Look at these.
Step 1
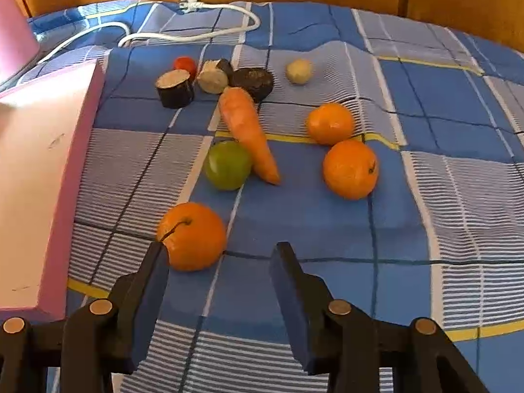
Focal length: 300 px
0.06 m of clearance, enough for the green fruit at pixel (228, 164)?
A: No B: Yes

B

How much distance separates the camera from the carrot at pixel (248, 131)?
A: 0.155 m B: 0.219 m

B

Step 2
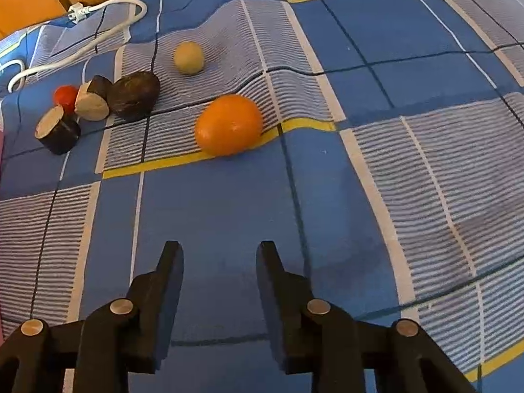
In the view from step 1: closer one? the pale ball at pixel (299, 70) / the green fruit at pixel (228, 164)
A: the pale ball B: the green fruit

B

